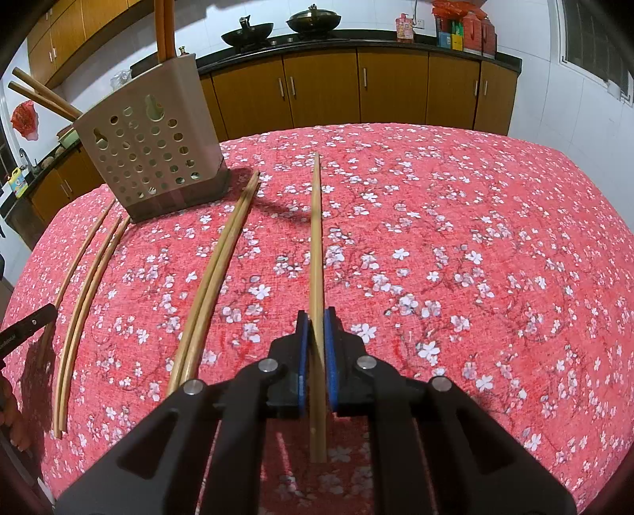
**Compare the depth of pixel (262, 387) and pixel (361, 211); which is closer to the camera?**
pixel (262, 387)

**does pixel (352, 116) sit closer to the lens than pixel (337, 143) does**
no

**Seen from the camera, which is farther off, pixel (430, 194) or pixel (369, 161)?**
pixel (369, 161)

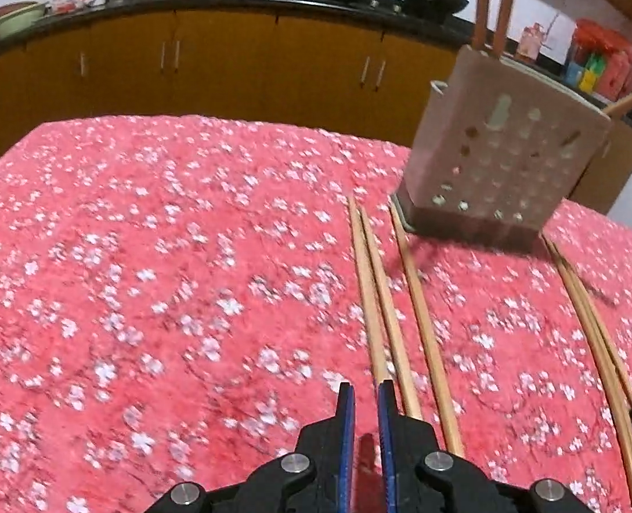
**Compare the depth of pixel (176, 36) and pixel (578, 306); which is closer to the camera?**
pixel (578, 306)

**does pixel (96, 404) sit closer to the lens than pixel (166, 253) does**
yes

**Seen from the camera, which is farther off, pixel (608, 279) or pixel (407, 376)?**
pixel (608, 279)

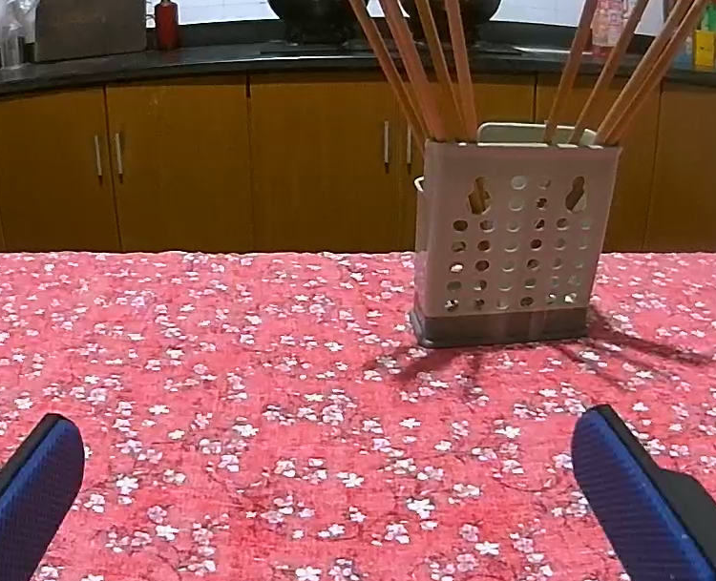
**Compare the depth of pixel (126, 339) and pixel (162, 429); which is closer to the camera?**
pixel (162, 429)

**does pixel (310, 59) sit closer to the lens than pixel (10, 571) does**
no

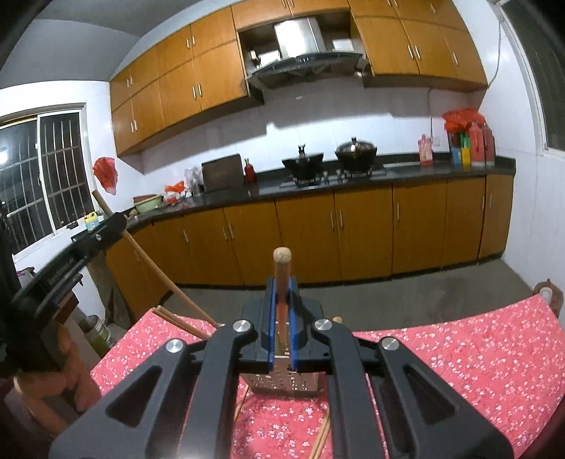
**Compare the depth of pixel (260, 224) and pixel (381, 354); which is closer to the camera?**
pixel (381, 354)

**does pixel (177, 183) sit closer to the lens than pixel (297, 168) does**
no

